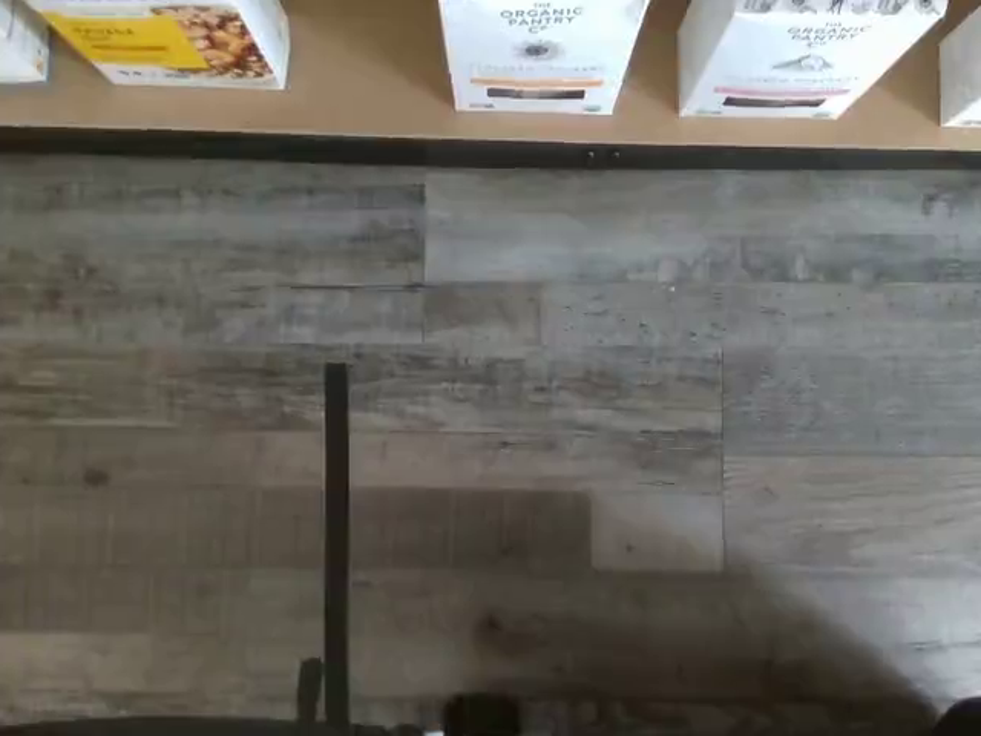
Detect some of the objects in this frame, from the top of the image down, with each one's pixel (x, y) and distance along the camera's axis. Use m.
1. white food box: [216, 43]; 0.631 m
2. white food box: [503, 55]; 0.602 m
3. white food box: [796, 59]; 0.583 m

